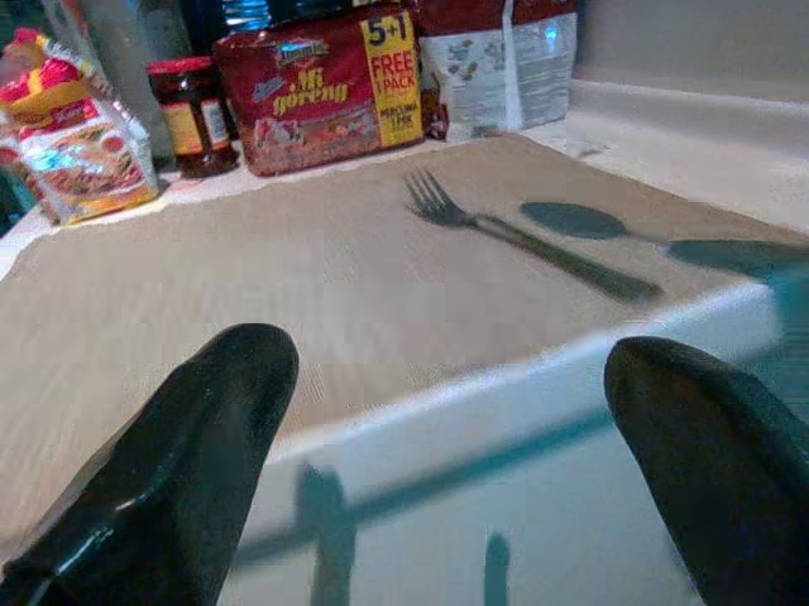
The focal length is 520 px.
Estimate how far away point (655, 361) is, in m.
0.089
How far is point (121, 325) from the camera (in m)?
0.270
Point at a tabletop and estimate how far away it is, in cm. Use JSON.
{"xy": [531, 494], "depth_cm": 26.0}
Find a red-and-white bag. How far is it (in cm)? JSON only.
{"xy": [499, 57], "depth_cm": 48.7}
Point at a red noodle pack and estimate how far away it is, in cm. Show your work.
Position in the image: (330, 82)
Endpoints: (231, 109), (419, 70)
Apparent span = sqrt((419 - 231)**2 + (109 - 70)**2) = 192 px
True span ~ 17.8 cm
Distance from the camera = focal length * true span / apparent span = 520 * 17.8 / 192 = 48.2 cm
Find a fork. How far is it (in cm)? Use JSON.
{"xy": [506, 227], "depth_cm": 31.0}
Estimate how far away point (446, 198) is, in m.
0.369
